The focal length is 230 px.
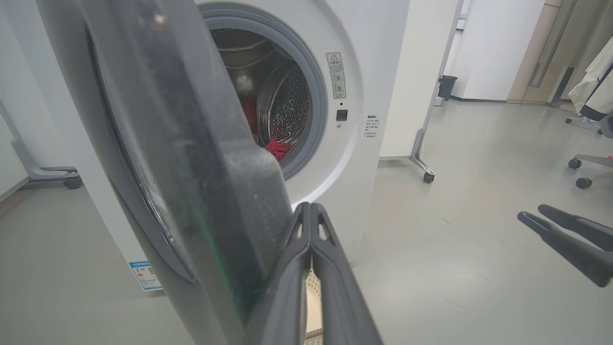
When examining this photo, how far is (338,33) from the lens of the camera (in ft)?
1.158

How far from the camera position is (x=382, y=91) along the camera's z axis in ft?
1.365

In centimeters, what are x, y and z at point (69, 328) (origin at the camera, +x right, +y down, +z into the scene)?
(-54.7, 33.6, 49.8)

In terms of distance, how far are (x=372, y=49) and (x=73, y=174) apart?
1206 millimetres

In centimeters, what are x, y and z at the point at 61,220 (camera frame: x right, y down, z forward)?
(-84.9, 12.9, 76.3)

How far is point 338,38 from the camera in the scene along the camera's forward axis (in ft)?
1.173

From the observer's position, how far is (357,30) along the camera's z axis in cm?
35.3

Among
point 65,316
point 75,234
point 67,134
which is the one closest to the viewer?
point 67,134

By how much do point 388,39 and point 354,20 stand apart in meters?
0.066

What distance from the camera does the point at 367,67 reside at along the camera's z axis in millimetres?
391

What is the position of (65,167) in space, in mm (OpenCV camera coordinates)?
(-982, -61, 905)

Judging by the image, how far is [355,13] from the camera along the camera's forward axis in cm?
33.9

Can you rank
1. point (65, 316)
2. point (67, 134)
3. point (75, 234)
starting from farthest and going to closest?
1. point (75, 234)
2. point (65, 316)
3. point (67, 134)

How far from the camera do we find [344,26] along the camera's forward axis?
347 mm

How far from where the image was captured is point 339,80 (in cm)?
39.6

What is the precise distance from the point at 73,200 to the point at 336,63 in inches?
42.54

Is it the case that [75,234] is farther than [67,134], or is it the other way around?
[75,234]

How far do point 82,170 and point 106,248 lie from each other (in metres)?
0.451

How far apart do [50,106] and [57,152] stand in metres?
0.815

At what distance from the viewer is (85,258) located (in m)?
0.656

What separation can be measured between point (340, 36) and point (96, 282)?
828mm

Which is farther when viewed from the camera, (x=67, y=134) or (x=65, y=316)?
(x=65, y=316)
